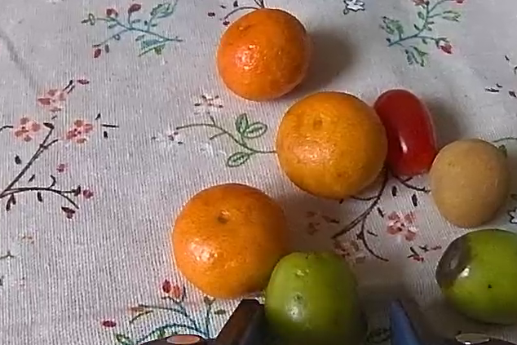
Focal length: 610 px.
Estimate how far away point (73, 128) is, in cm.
20.3
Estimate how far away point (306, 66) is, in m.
0.212
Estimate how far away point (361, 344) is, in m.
0.159
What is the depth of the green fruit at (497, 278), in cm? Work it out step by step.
Actual span ~ 2.8 cm
Edges: (497, 229), (497, 324)
Span in pixels = 324 - 229 = 95 px
Depth = focal length * actual span / span in pixels = 610 * 2.8 / 95 = 18.0 cm
